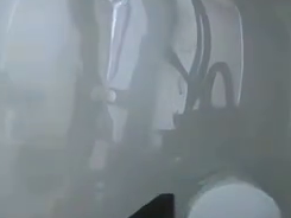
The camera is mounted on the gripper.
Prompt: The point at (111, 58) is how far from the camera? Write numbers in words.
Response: Sixteen centimetres

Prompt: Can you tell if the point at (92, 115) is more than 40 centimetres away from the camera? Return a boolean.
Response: False

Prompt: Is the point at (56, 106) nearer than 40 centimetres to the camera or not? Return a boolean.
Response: True

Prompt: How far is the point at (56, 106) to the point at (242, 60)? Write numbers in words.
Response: Eight centimetres

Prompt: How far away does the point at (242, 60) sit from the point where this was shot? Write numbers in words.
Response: Sixteen centimetres

